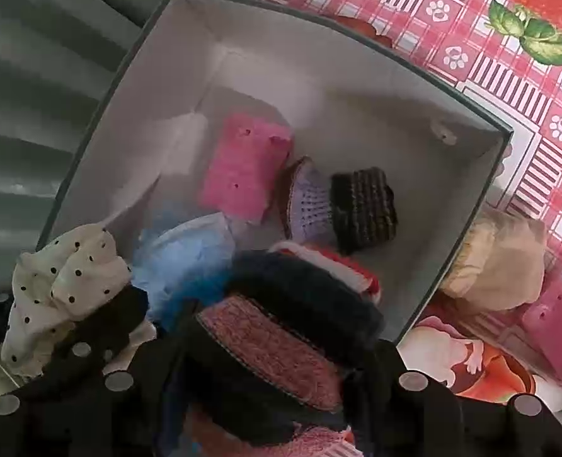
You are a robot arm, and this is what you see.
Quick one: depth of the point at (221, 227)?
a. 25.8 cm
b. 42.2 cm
a
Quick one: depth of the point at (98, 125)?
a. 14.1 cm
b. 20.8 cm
b
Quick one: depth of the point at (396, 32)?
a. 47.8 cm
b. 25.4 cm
b
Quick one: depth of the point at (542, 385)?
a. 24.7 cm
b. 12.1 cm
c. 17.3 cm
c
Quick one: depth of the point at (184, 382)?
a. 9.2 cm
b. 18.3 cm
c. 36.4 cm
a
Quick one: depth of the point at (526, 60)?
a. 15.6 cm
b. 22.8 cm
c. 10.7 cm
b
